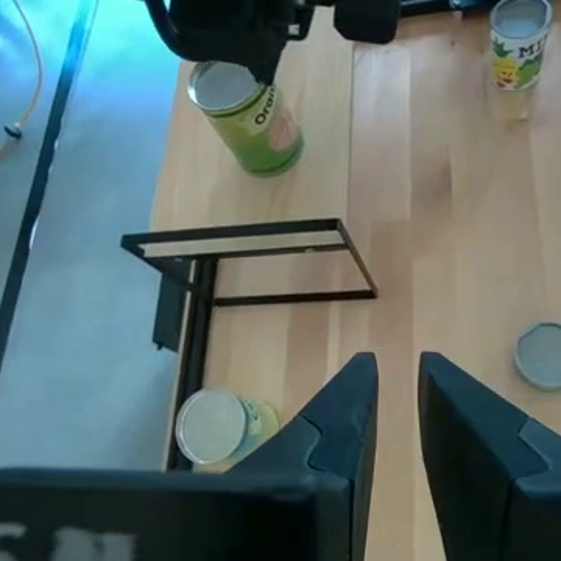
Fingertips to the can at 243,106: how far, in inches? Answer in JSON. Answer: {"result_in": 13.4}
